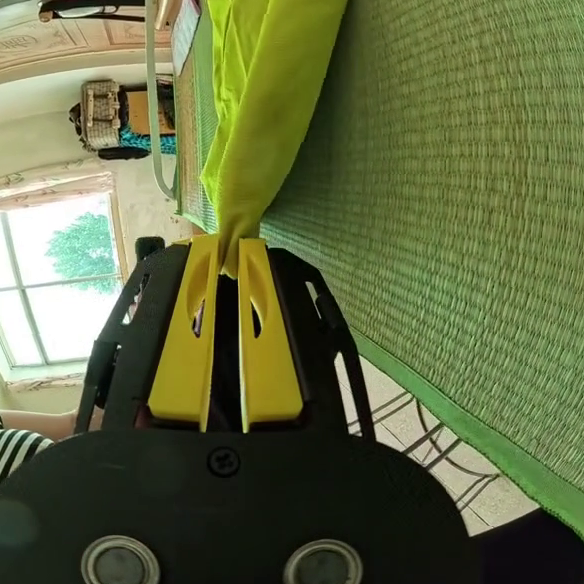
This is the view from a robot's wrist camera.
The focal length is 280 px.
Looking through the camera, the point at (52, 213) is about 2.2m away.
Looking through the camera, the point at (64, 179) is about 2.0m away.
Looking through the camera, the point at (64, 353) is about 3.0m away.
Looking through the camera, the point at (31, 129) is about 1.6m away.
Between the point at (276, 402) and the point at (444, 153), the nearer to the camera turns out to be the point at (276, 402).
